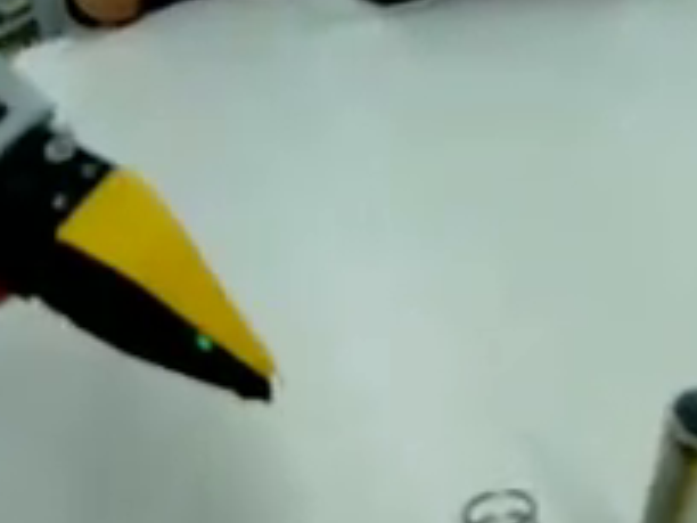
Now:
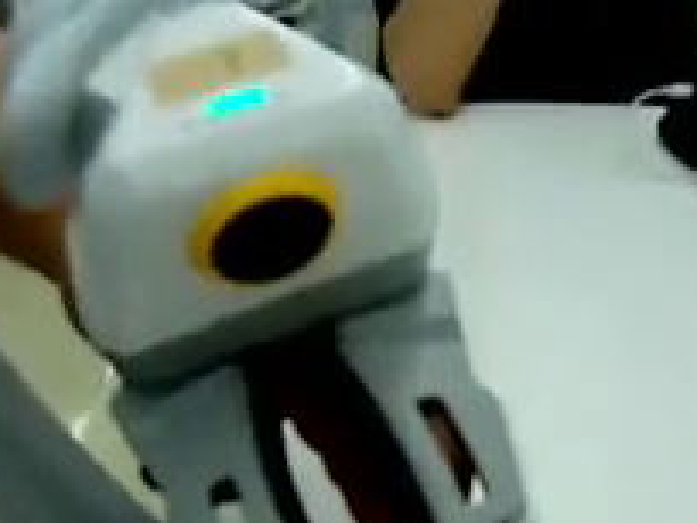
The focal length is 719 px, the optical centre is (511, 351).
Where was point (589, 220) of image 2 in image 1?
[255, 74]
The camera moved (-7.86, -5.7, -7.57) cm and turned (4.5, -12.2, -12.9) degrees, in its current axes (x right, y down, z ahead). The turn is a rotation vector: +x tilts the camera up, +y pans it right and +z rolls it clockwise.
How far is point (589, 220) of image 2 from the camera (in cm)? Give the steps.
In image 1: (255, 74)
Lens distortion: too large to triangulate
Depth: about 46.6 cm
